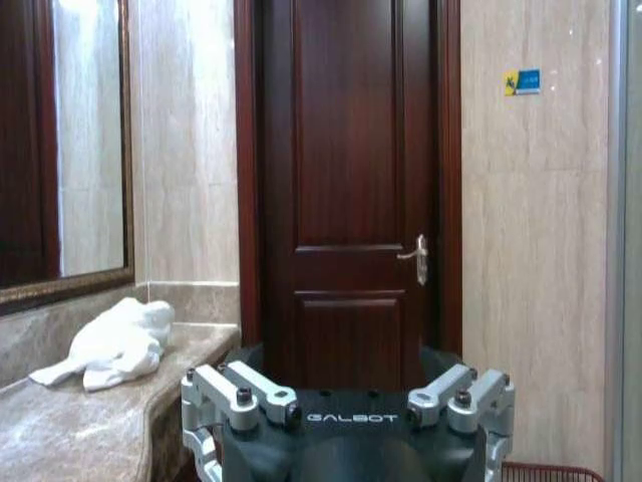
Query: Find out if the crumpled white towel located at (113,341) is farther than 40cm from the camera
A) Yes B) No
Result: A
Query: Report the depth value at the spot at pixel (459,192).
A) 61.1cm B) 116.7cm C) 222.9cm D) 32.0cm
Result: B
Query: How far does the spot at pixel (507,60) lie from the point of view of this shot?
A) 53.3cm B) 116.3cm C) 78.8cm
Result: B
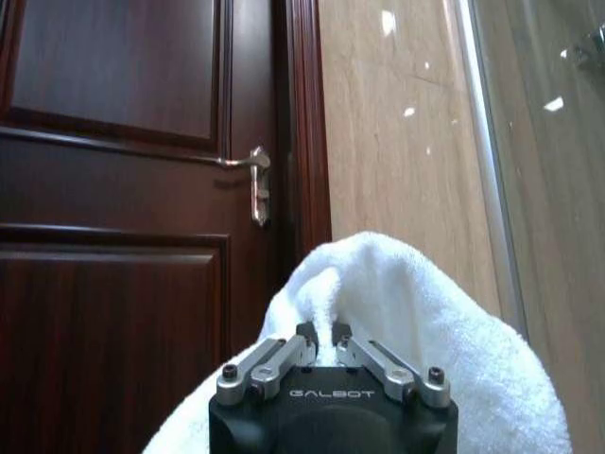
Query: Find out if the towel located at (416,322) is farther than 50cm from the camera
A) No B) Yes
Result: A
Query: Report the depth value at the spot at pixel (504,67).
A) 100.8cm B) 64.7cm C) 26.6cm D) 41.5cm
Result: A
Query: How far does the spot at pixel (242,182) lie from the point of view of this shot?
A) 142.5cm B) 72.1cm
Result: B
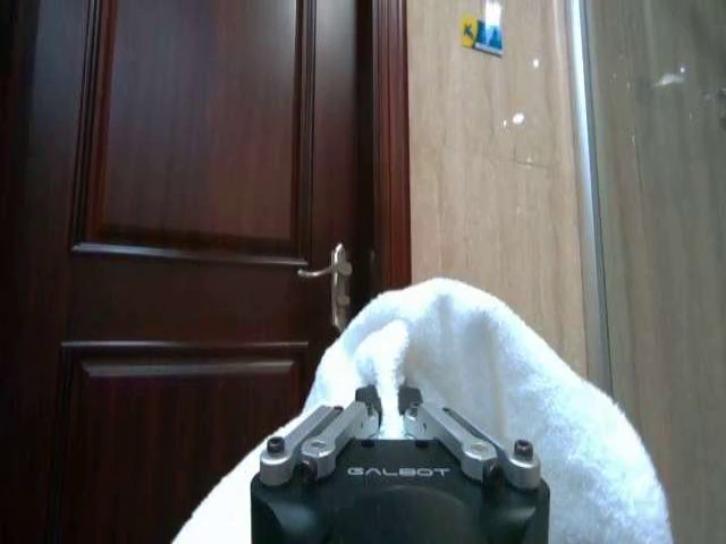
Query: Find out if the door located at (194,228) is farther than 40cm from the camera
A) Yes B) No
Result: A
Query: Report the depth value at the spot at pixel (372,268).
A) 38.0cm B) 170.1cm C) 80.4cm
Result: C
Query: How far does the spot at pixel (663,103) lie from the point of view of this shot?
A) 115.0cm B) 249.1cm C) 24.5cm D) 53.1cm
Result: A
